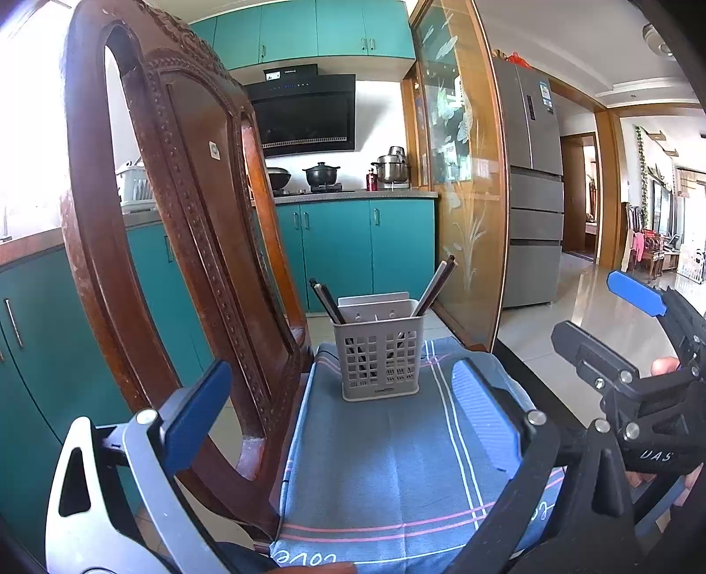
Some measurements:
Question: Tell me the distance from the viewpoint to pixel <374, 87>.
1: 374.0 cm
2: 178.9 cm
3: 782.2 cm
Answer: 2: 178.9 cm

Question: what depth is the grey slotted utensil basket at <378, 356> at
1: 62.2 cm
2: 18.3 cm
3: 27.5 cm
4: 41.3 cm
Answer: 4: 41.3 cm

Question: Check which of the blue cloth at <388, 459> and pixel <526, 418> is farther from the camera.
1: the blue cloth at <388, 459>
2: pixel <526, 418>
Answer: 1: the blue cloth at <388, 459>

Question: Is pixel <151, 353> in excess of 10 cm from the lens?
1: No
2: Yes
Answer: 2: Yes

Question: Pixel <197, 235> — depth?
1: 5.0 cm
2: 22.3 cm
3: 10.5 cm
Answer: 2: 22.3 cm

Question: Determine whether pixel <113, 353> or pixel <318, 147> is closer to the camera.
1: pixel <318, 147>
2: pixel <113, 353>
Answer: 2: pixel <113, 353>

Question: I want to know how far the grey slotted utensil basket at <378, 356> is from pixel <482, 269>.
1: 144.1 cm
2: 217.9 cm
3: 95.3 cm
Answer: 3: 95.3 cm

